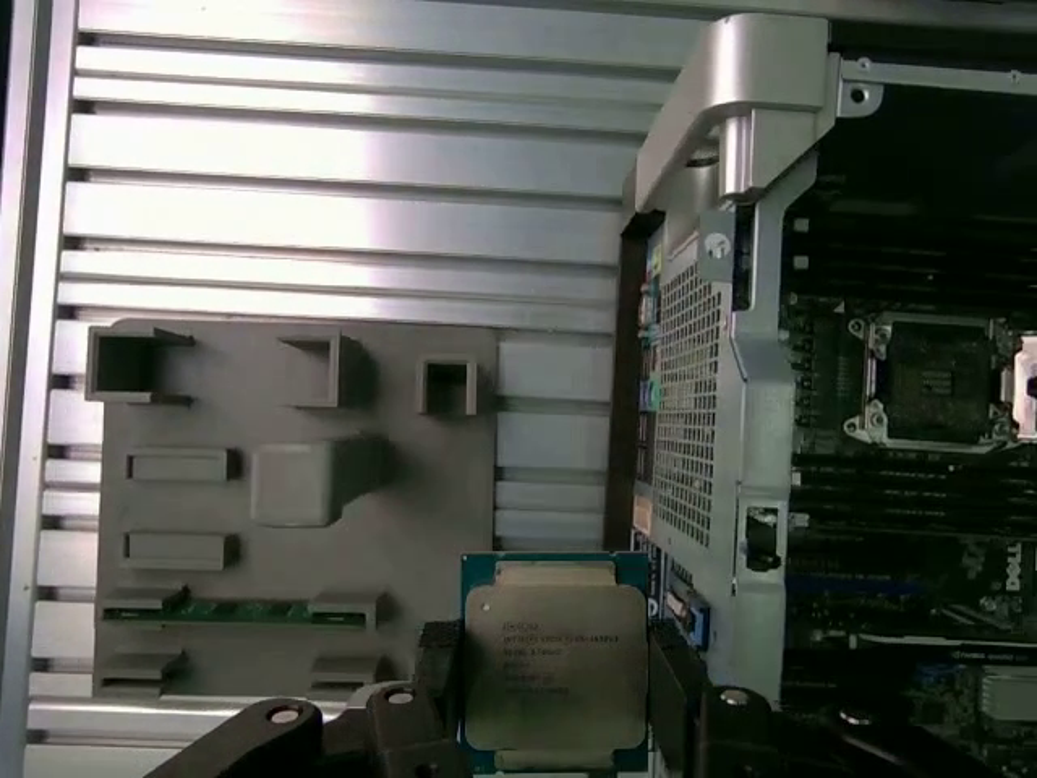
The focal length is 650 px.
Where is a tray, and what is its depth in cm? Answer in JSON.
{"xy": [292, 519], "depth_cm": 22.0}
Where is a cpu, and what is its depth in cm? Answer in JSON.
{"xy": [556, 665], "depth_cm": 14.9}
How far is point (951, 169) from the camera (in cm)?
29.2
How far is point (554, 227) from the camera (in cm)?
37.3
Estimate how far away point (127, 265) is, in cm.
36.7
